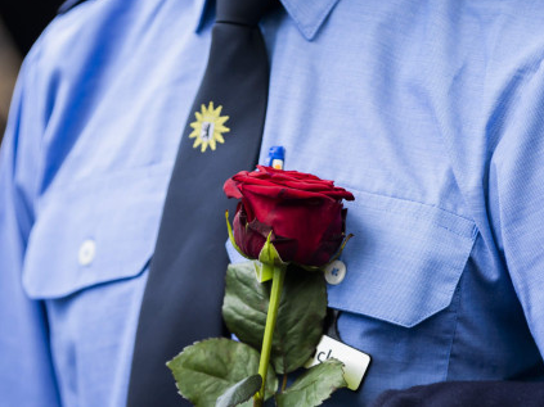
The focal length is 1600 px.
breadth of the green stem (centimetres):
0.5
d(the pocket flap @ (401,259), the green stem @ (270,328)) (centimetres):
8.3
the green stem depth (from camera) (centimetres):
87.0
